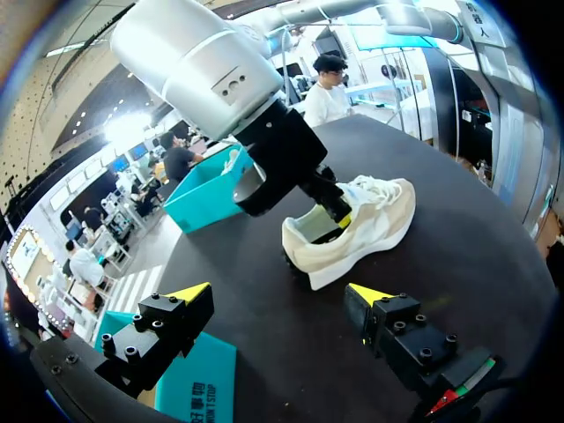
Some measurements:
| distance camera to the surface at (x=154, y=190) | 431.2 centimeters. |
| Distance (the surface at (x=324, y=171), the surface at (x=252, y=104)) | 10.7 centimeters. |
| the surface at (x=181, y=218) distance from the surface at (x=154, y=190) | 491.8 centimeters. |
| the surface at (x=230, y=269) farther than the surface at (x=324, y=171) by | 21.5 centimeters. |
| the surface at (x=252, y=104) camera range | 12.9 centimeters. |
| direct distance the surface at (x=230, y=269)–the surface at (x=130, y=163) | 636.1 centimeters. |
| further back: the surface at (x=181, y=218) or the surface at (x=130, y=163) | The surface at (x=130, y=163). |
